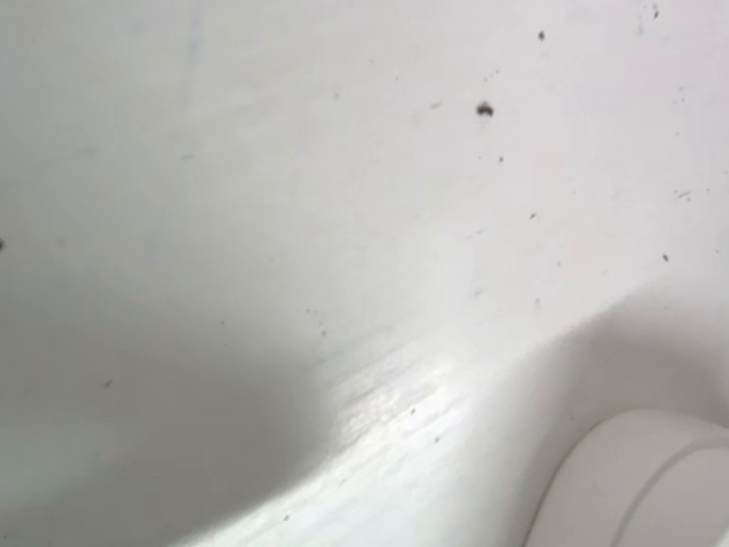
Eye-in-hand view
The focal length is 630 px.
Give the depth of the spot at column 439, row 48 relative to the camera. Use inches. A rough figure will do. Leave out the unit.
4
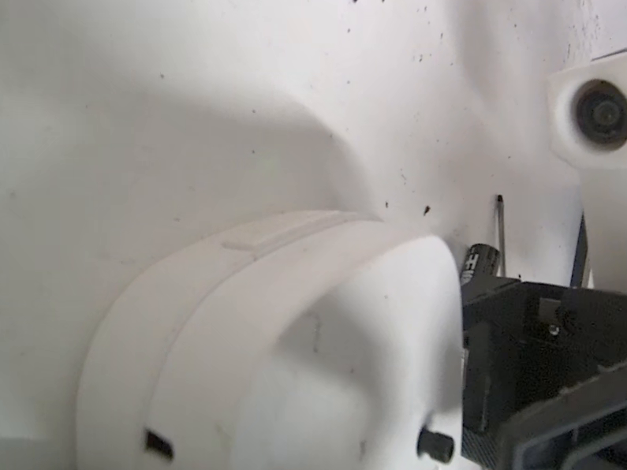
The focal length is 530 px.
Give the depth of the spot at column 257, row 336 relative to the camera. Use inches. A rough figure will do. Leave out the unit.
3
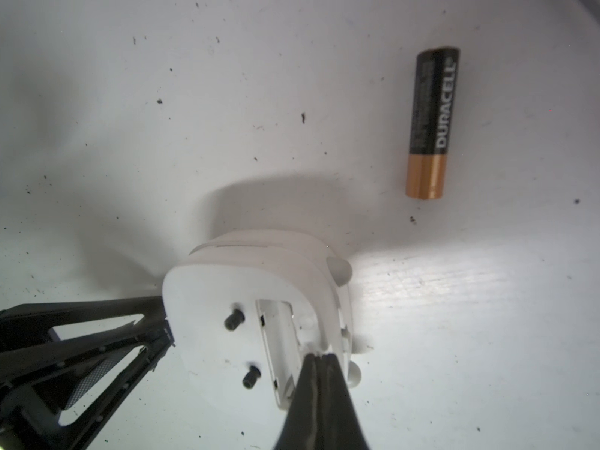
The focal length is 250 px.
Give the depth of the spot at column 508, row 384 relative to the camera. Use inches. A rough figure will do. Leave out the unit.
5
